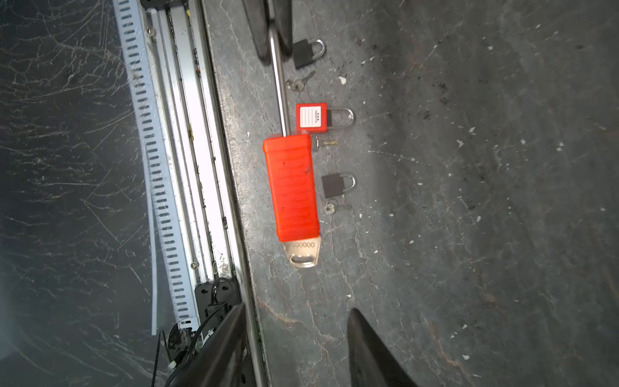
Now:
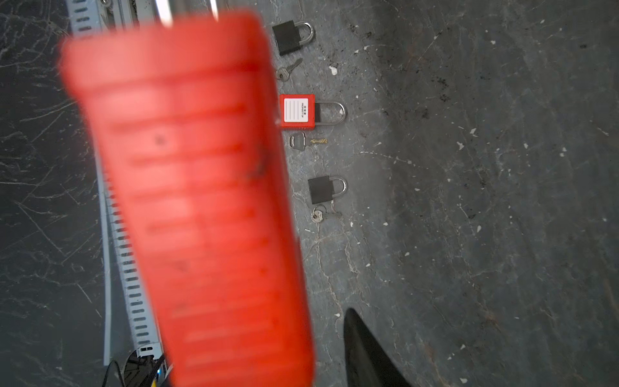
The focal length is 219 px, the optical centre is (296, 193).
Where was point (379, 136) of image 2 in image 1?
[385, 137]
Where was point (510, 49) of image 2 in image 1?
[507, 53]
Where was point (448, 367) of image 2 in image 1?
[451, 345]
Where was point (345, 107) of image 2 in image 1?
[353, 112]
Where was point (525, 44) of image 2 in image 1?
[521, 48]
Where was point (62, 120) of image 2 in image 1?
[117, 131]
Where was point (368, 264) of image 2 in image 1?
[375, 251]
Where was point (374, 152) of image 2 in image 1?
[380, 151]
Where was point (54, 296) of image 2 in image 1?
[112, 276]
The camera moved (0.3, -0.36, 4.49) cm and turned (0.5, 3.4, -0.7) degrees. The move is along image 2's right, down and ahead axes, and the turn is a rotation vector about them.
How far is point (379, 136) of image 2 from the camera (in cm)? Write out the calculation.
Same point in image 1: (385, 137)
Lens distortion: small
Corrected for the turn = (385, 137) rotated by (-0.5, -3.4, 0.7) degrees = (371, 141)
Shift in x = 371 - 379 = -8 px, too small to triangulate
Depth: about 29.7 cm
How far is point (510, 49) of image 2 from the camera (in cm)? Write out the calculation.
Same point in image 1: (507, 53)
Lens distortion: small, but non-square pixels can throw off triangulation
Depth: about 29.2 cm
